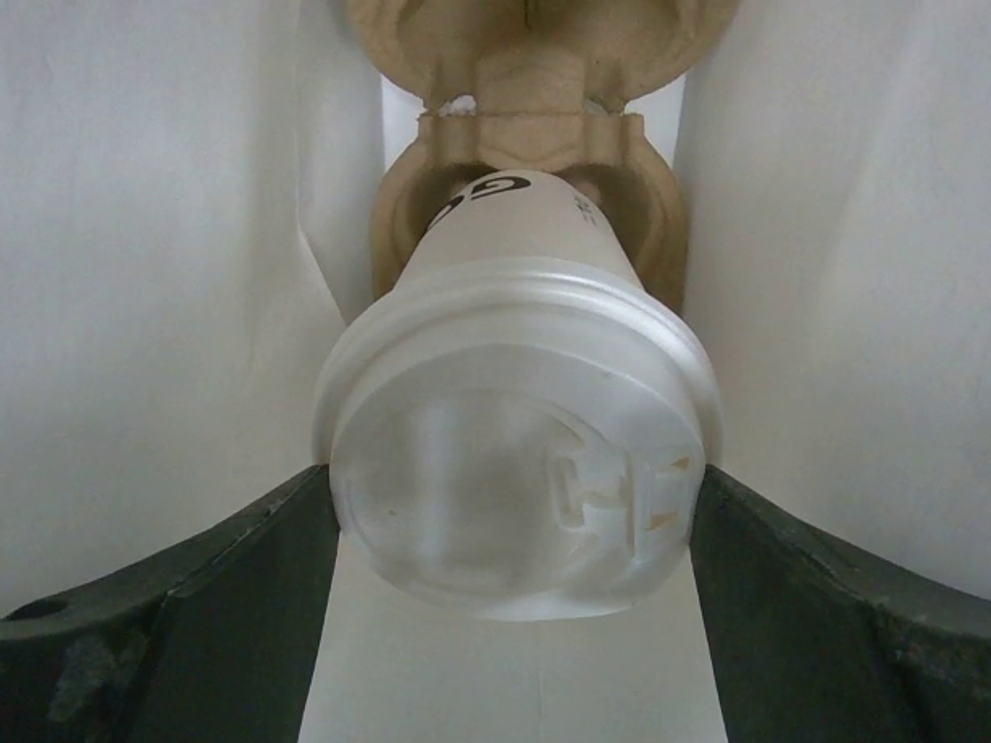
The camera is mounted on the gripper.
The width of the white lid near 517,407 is 0.081 meters.
